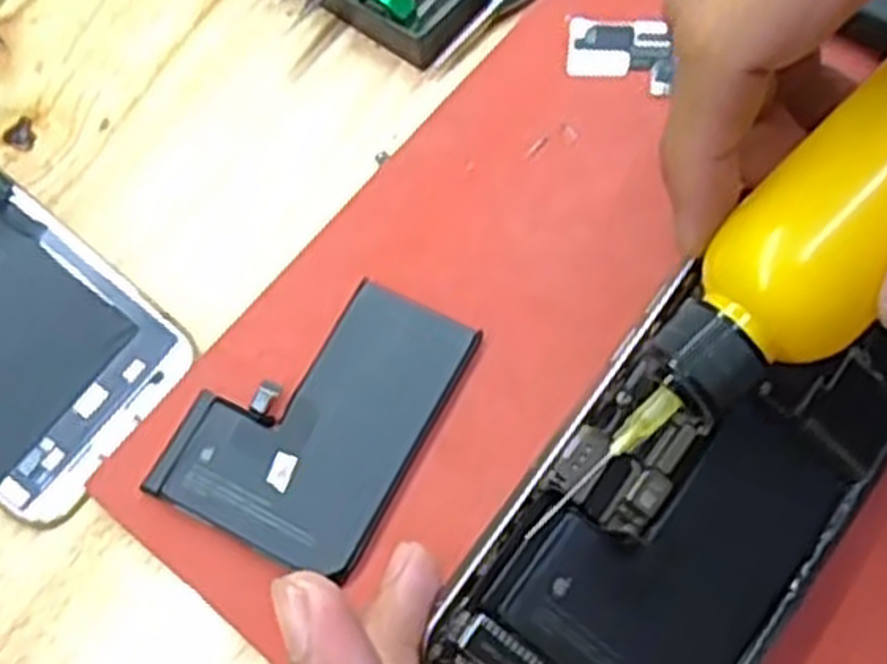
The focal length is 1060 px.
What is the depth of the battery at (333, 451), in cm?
27.2
